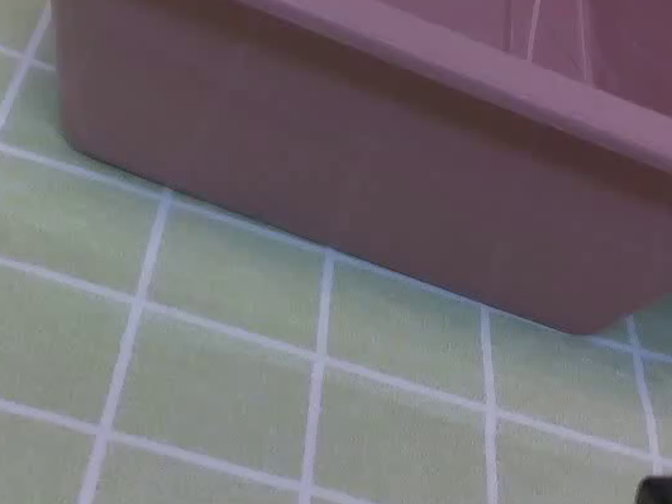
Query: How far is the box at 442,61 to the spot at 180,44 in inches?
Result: 2.4 in
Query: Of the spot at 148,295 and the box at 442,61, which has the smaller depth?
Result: the box at 442,61
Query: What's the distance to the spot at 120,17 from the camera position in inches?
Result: 9.9 in
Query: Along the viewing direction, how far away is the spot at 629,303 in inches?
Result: 12.1 in
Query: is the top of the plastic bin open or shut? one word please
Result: open
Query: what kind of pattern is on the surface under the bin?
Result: a grid of pale lines on green
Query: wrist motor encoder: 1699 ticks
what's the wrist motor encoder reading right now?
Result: the wrist motor encoder reads 1699 ticks.
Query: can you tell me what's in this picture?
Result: a pinkish-brown plastic bin sits on a green surface with a grid of pale lines, with a small bit of something black at the bottom right corner.
